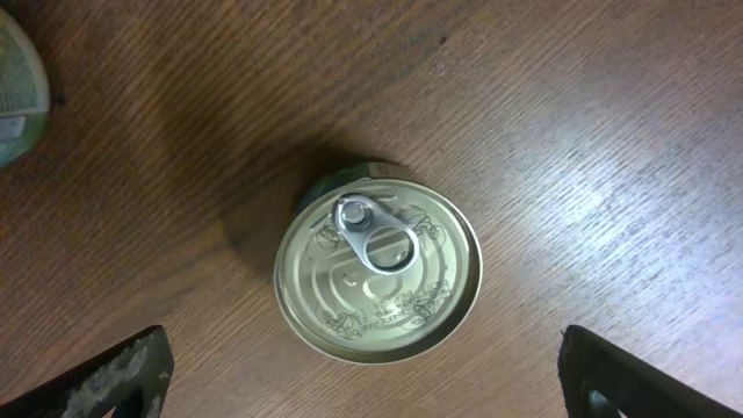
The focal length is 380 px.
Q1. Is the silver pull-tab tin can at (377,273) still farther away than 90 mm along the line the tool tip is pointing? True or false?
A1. false

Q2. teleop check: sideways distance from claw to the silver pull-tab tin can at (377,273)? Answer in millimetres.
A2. right by 3 mm

